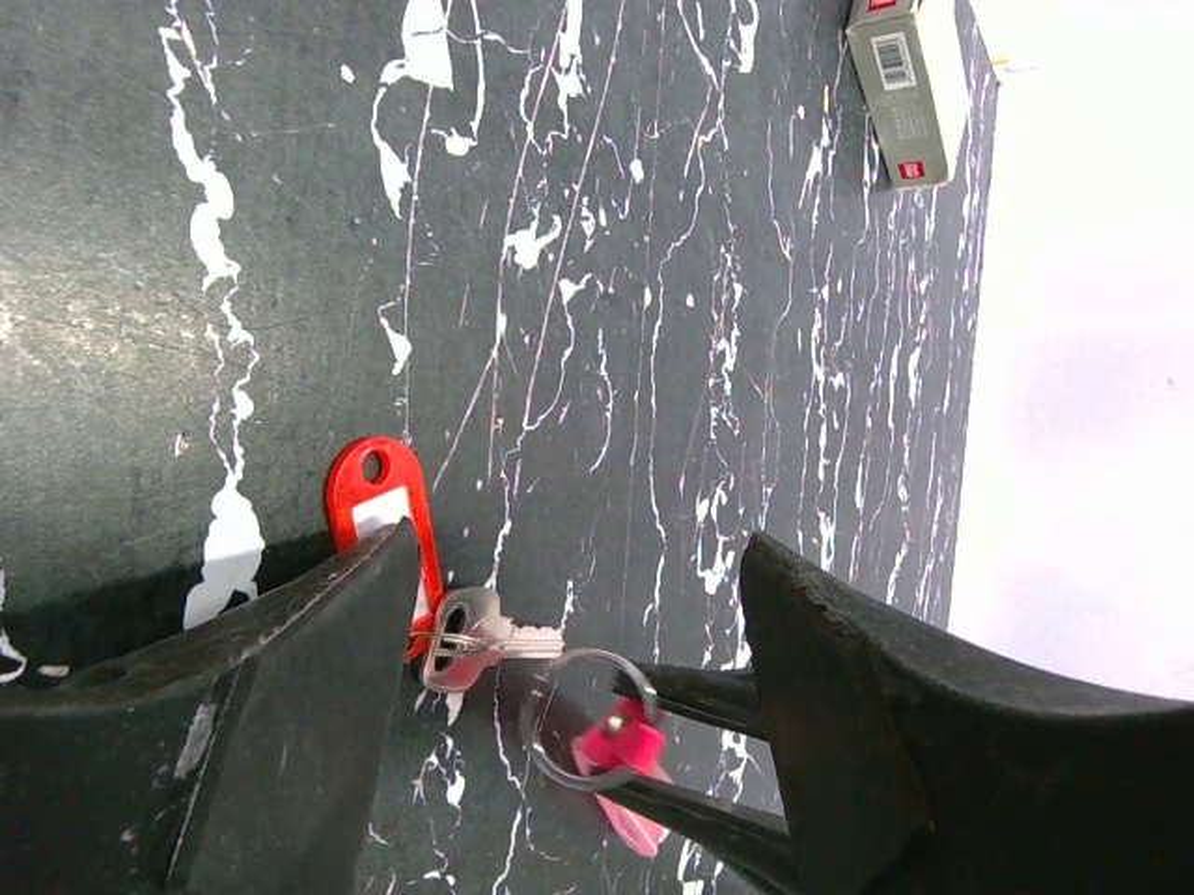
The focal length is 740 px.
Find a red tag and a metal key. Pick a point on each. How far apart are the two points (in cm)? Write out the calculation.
Red tag: at (366, 502), depth ≈ 14.4 cm
Metal key: at (474, 634), depth ≈ 16.9 cm
Difference across the image ≈ 3.7 cm
Depth difference = 16.9 - 14.4 = 2.5 cm
Distance = √(difference across the image² + depth difference²) = √(3.7² + 2.5²) = 4.5 cm
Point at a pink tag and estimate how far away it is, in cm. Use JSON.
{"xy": [620, 741], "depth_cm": 16.6}
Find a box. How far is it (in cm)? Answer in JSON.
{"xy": [905, 45], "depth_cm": 33.6}
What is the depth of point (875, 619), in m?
0.10
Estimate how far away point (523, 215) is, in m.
0.17
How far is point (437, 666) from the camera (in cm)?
16.3
